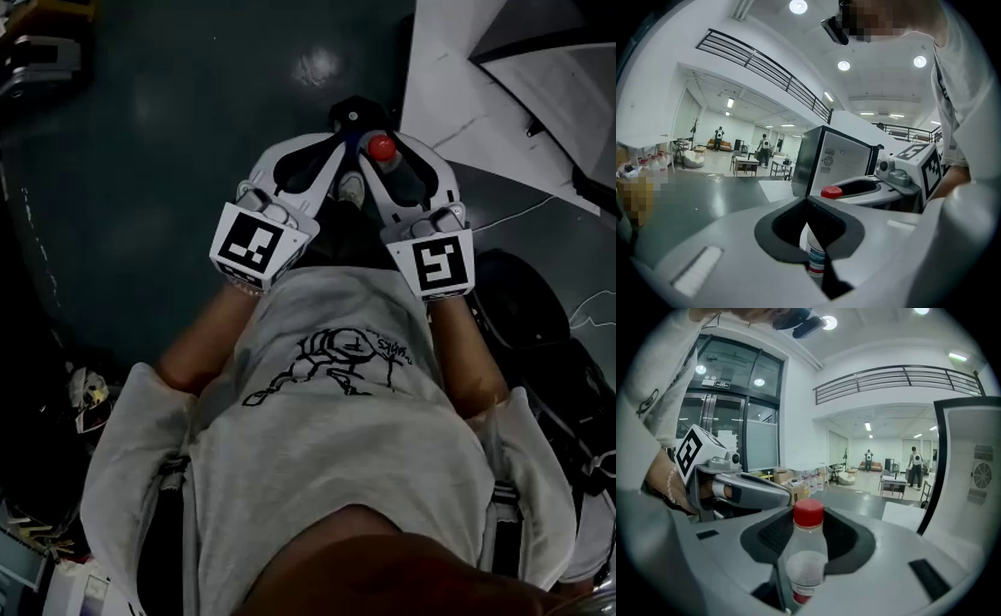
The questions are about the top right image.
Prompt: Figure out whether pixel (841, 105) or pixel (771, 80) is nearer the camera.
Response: Of pixel (771, 80) and pixel (841, 105), the lower depth value goes to pixel (771, 80).

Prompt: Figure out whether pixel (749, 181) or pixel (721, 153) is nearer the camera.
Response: Of pixel (721, 153) and pixel (749, 181), the lower depth value goes to pixel (749, 181).

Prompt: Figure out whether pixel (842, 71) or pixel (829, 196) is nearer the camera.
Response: Of pixel (829, 196) and pixel (842, 71), the lower depth value goes to pixel (829, 196).

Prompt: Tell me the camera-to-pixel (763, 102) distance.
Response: From the lens, pixel (763, 102) is about 10 feet away.

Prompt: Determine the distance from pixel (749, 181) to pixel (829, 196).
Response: Pixel (749, 181) and pixel (829, 196) are 9 feet apart.

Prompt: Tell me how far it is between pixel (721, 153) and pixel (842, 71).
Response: The direct distance between pixel (721, 153) and pixel (842, 71) works out to 29 feet.

